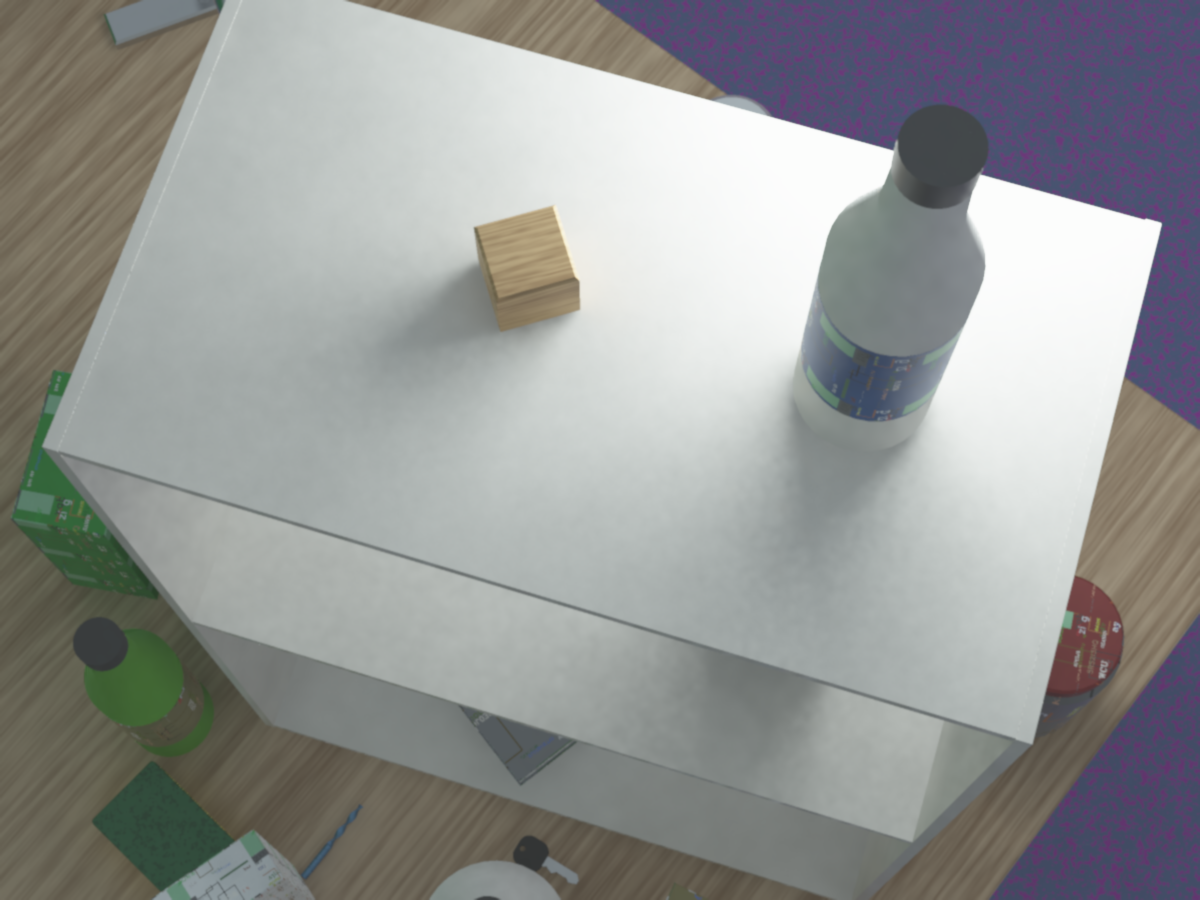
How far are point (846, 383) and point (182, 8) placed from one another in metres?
0.987

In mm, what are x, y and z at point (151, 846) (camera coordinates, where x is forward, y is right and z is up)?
(1443, -305, -270)

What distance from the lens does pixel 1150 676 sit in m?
1.512

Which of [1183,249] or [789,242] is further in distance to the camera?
[1183,249]

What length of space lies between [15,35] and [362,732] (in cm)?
62.9

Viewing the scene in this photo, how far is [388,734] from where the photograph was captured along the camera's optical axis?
58.80 inches

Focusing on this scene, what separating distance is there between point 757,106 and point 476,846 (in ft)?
1.836

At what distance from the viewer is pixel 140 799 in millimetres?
1453

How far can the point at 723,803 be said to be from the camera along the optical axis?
1478mm

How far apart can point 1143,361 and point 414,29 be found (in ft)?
5.143

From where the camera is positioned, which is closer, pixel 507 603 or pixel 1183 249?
pixel 507 603

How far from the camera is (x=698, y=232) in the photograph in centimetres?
93.8

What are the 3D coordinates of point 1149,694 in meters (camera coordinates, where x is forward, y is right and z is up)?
(2.255, 0.584, -0.260)

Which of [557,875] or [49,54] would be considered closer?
[557,875]

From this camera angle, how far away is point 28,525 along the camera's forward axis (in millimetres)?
1383

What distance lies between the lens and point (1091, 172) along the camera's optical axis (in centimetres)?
244.6

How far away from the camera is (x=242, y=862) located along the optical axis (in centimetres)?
129.8

